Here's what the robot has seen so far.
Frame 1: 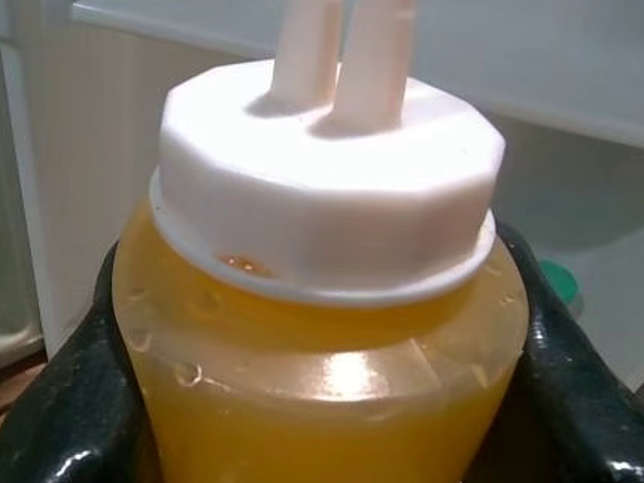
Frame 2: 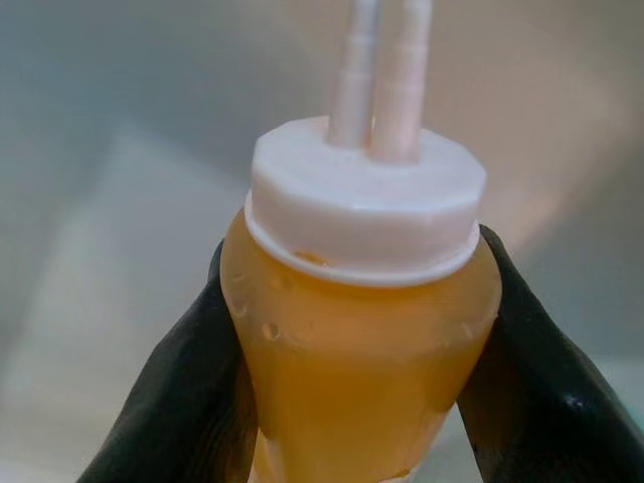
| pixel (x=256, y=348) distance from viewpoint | 0.058 metres |
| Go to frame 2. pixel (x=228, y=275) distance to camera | 0.061 metres |
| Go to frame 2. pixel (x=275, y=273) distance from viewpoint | 0.060 metres |
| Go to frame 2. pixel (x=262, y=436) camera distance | 0.071 metres |
